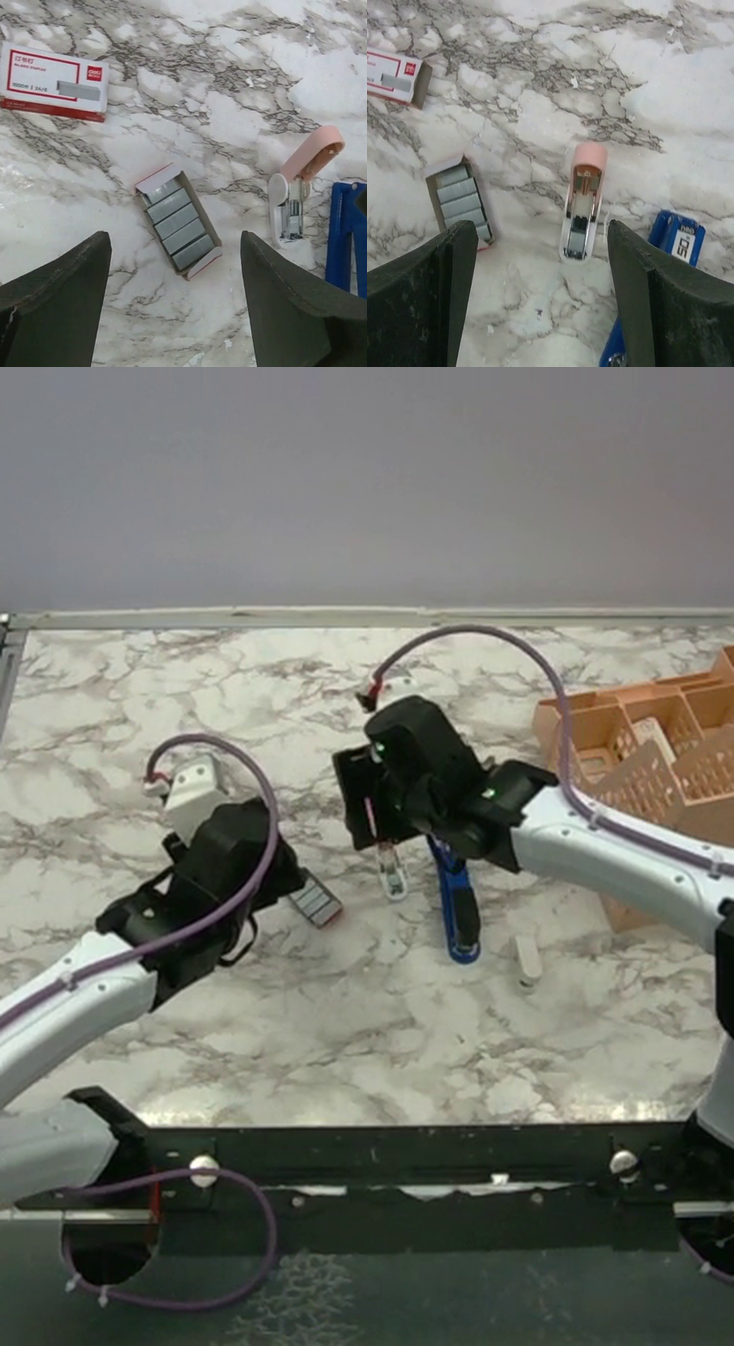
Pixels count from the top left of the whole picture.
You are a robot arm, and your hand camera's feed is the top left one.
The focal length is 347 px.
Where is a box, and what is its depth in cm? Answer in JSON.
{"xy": [53, 80], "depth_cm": 22.7}
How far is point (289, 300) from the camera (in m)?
0.077
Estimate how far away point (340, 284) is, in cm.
31.6
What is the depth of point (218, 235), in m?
0.284
